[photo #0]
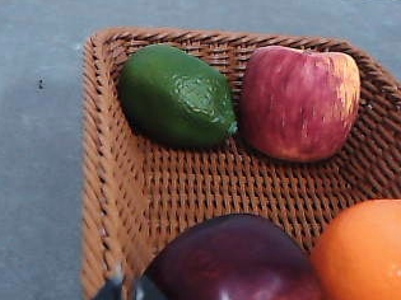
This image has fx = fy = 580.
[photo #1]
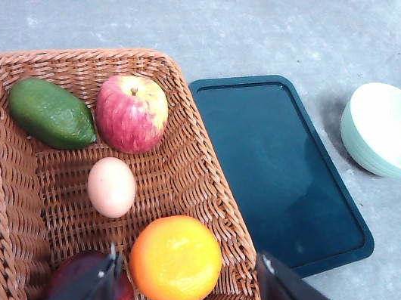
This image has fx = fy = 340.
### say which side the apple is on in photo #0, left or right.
Right.

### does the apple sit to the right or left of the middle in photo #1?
Left.

